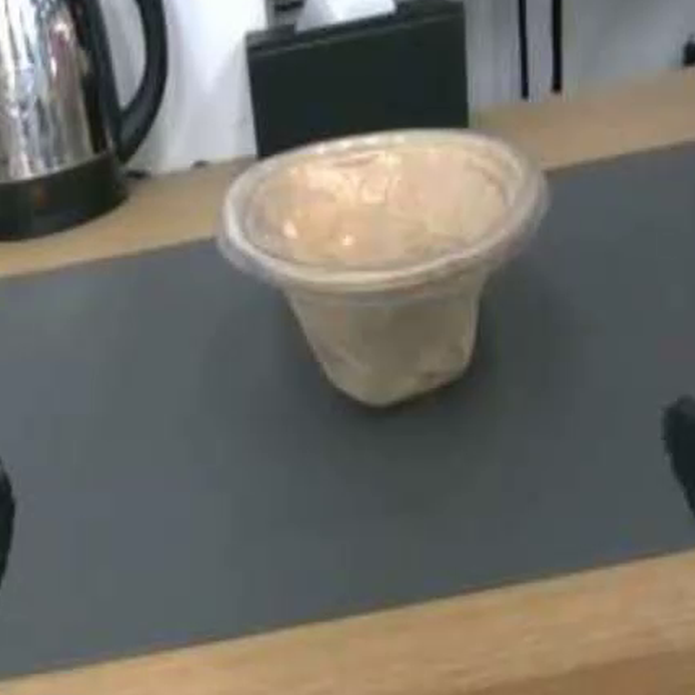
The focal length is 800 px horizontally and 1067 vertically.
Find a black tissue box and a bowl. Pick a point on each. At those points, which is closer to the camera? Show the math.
Black tissue box: at (384, 72), depth ≈ 72.0 cm
Bowl: at (384, 231), depth ≈ 44.4 cm
Comparison: 44.4 < 72.0
Closer to the camera: bowl
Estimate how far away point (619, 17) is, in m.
2.895
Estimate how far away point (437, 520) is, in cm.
28.9
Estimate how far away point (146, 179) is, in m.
0.842
